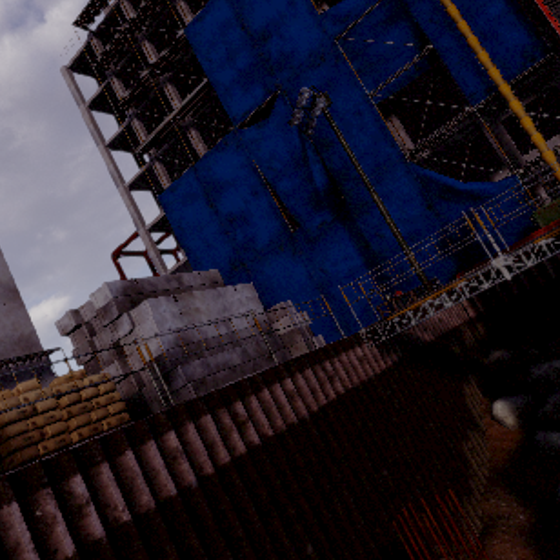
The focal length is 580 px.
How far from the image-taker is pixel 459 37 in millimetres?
31452

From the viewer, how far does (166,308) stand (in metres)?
11.8

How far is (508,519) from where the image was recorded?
16.4 metres

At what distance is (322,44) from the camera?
3491 cm

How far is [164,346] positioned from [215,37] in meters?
32.2

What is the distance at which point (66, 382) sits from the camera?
9655mm

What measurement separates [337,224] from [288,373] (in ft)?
75.8

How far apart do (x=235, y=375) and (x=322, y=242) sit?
24.1m

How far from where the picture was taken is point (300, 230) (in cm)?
3649

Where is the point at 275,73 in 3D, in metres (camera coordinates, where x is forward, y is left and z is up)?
(36.48, 0.49, 12.62)

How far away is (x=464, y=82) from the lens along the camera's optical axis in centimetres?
3148

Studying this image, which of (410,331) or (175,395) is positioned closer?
(175,395)

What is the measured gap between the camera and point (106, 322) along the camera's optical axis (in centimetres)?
1174

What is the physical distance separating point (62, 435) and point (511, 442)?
1585cm

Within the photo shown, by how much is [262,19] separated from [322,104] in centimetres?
1245

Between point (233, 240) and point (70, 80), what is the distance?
21912mm

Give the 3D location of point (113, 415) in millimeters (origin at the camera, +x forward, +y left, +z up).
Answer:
(9854, 2949, -2387)

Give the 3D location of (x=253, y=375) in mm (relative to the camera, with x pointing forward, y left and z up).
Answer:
(11802, 590, -1959)

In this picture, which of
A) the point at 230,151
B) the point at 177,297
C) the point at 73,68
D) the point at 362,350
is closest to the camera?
the point at 177,297

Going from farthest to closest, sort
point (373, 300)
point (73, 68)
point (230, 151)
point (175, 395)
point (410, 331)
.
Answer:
point (73, 68), point (230, 151), point (373, 300), point (410, 331), point (175, 395)

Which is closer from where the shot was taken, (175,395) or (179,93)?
(175,395)

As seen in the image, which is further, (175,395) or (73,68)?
(73,68)

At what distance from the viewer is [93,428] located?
30.5ft
